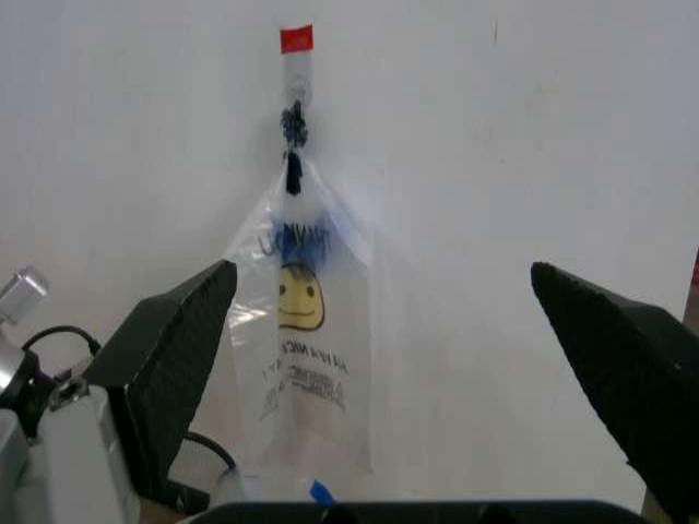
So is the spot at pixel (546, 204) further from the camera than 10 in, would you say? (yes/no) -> yes
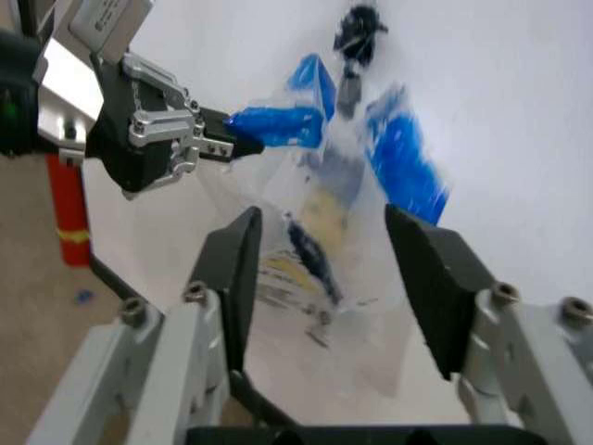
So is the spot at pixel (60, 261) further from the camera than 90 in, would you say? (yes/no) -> no
